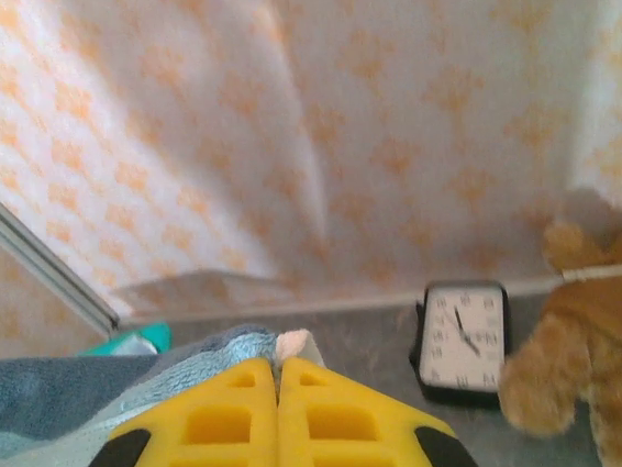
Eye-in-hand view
Q1. To get the clock sliding toward the teddy bear, which side of it do I hit, left or right, camera view?
A1. left

Q2. To reach the teddy bear starting at the clock, which would be the wrong way to move in the image, right or left?
A2. left

